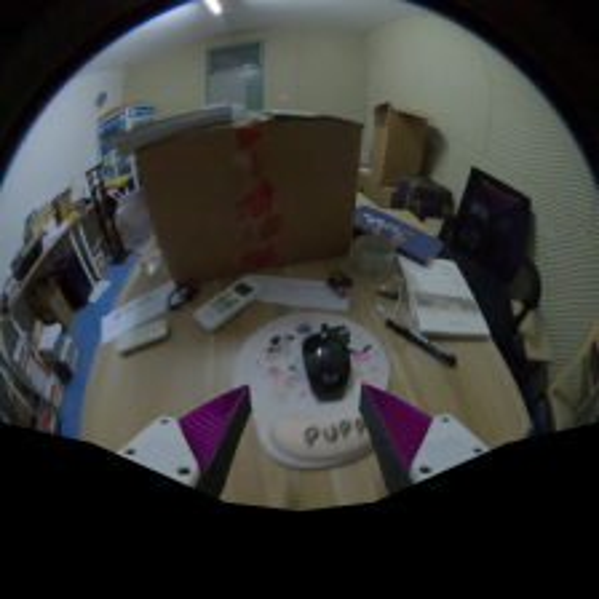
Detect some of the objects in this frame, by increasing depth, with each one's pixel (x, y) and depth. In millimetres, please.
1. round mouse pad: [300, 431]; 249 mm
2. black computer mouse: [324, 356]; 300 mm
3. black marker pen: [434, 348]; 337 mm
4. white remote control: [151, 332]; 362 mm
5. cardboard box: [242, 196]; 381 mm
6. clear plastic bottle: [132, 212]; 398 mm
7. white book: [442, 303]; 407 mm
8. white remote control: [225, 306]; 408 mm
9. white paper sheet: [153, 303]; 436 mm
10. white paper sheet: [300, 292]; 458 mm
11. cardboard box: [399, 132]; 1468 mm
12. cardboard box: [378, 193]; 1910 mm

